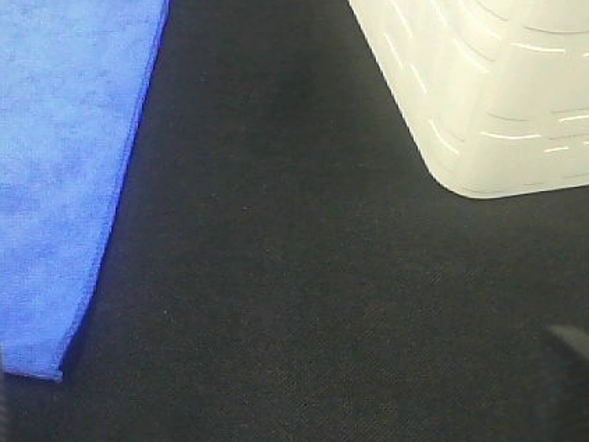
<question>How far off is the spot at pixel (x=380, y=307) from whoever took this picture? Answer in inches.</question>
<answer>15.5 inches</answer>
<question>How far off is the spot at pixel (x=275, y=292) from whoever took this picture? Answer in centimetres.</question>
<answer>39.7 centimetres</answer>
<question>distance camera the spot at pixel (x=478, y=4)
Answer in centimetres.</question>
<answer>32.1 centimetres</answer>
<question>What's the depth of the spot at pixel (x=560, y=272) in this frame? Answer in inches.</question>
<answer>16.2 inches</answer>
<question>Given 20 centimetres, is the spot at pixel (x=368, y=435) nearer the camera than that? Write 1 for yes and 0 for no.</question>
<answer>0</answer>
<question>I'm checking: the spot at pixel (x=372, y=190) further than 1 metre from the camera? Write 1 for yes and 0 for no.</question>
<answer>0</answer>
